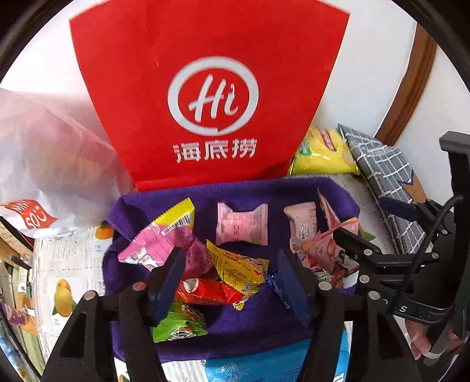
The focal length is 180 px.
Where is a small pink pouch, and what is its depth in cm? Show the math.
Pixel: (242, 225)
Endpoints: (216, 224), (267, 224)
Size in the image = 267 - 216 = 51 px
Real size ≈ 6.5 cm
Distance from the camera = focal length * real size / size in the image = 180 * 6.5 / 51 = 22.9 cm
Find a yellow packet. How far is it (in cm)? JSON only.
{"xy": [238, 267], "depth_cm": 15.0}
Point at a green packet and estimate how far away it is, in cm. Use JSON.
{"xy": [179, 323], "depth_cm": 12.8}
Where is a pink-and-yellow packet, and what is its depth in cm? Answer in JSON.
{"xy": [164, 238], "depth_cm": 16.4}
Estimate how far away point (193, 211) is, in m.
0.192
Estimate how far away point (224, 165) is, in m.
0.221
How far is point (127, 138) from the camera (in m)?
0.154
